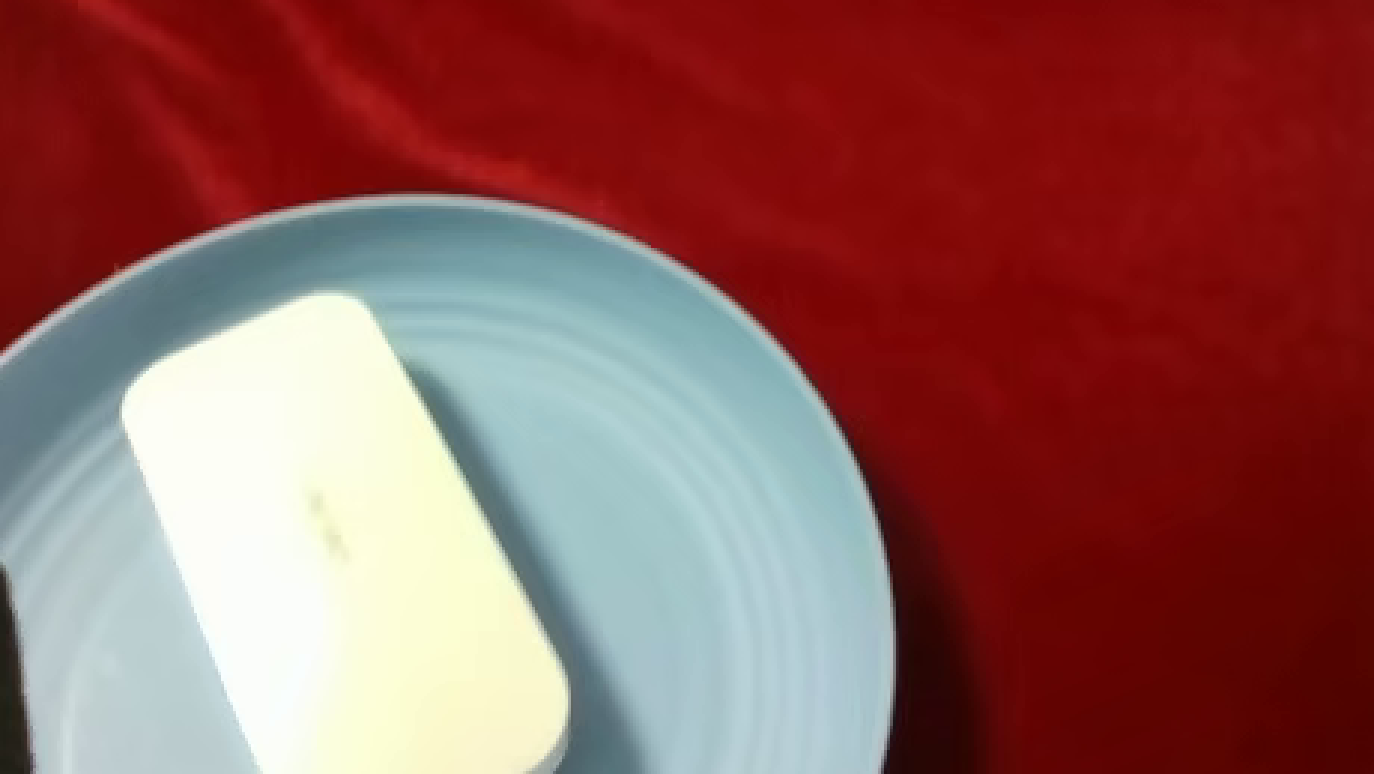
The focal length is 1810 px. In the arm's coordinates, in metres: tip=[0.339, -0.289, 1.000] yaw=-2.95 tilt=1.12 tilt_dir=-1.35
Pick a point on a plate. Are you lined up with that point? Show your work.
Plate: at (742, 470)
Spot straight below the gripper: below the picture
Error right in the picture ≈ 0.014 m
Error up in the picture ≈ 0.166 m
Picture right, in the arm's axes = (cos(yaw), sin(yaw)) = (cos(-2.95), sin(-2.95)) = (-0.982, -0.190)
Picture up, in the arm's axes = (-sin(yaw), cos(yaw)) = (0.190, -0.982)
Move = error right * picture right + error up * picture up = 0.014 * (-0.982, -0.190) + 0.166 * (0.190, -0.982) = (0.018, -0.166) m
Target = tip + move = (0.339, -0.289) + (0.018, -0.166) = (0.357, -0.455) m
Length of the move = sqrt(0.018^2 + (-0.166)^2) = 0.167 m
Lined up (within 0.02 m)? 0.167 >= 0.02, so no
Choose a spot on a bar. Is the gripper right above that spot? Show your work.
Bar: at (344, 572)
Spot straight below the gripper: below the picture
Error right in the picture ≈ -0.071 m
Error up in the picture ≈ 0.138 m
Picture right, in the arm's axes = (cos(yaw), sin(yaw)) = (cos(-2.95), sin(-2.95)) = (-0.982, -0.190)
Picture up, in the arm's axes = (-sin(yaw), cos(yaw)) = (0.190, -0.982)
Move = error right * picture right + error up * picture up = -0.071 * (-0.982, -0.190) + 0.138 * (0.190, -0.982) = (0.096, -0.122) m
Target = tip + move = (0.339, -0.289) + (0.096, -0.122) = (0.435, -0.411) m
Length of the move = sqrt(0.096^2 + (-0.122)^2) = 0.155 m
Lined up (within 0.02 m)? 0.155 >= 0.02, so no
